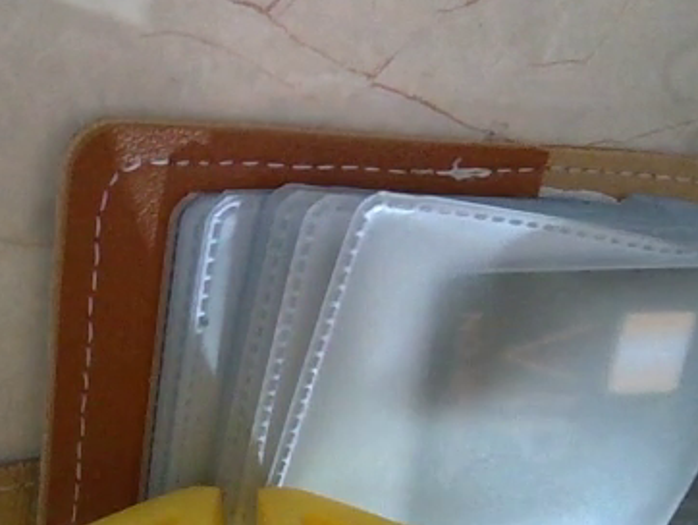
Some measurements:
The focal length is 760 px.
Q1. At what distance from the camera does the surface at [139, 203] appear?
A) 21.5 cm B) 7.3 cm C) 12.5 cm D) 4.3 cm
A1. B

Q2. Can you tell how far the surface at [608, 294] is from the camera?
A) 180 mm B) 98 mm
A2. B

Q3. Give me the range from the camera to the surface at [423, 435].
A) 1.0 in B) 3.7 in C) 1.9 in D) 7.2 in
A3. B

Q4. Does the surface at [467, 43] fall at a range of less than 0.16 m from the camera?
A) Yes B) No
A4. A

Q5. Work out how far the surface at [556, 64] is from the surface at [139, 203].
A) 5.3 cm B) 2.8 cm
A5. A

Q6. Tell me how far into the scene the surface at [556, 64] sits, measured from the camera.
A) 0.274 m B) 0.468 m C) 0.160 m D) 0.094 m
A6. D

